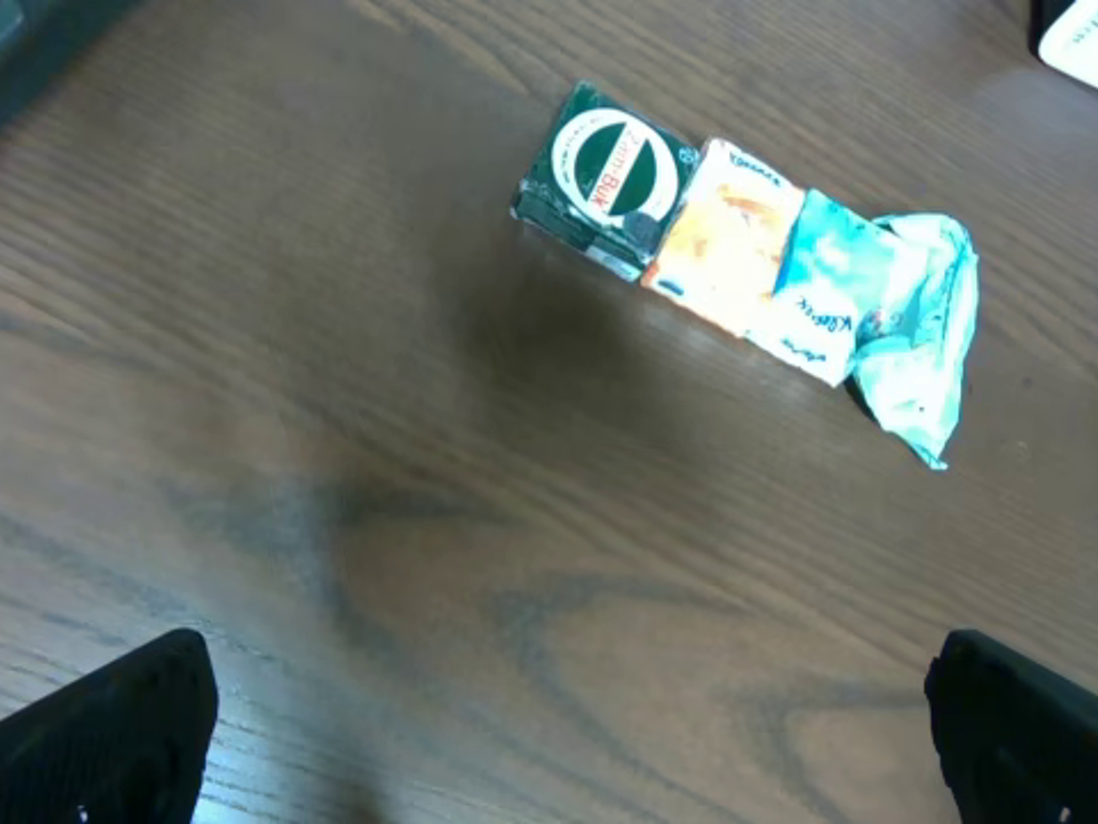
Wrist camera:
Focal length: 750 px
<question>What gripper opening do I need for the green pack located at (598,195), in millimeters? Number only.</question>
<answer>60</answer>
